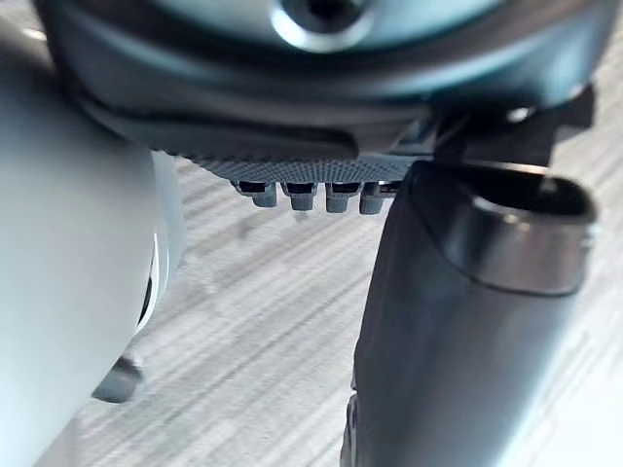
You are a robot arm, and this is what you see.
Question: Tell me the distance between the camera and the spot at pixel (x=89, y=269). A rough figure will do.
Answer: roughly 9 centimetres

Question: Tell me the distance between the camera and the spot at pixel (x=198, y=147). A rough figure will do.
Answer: roughly 6 centimetres

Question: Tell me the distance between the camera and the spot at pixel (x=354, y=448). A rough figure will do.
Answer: roughly 7 centimetres

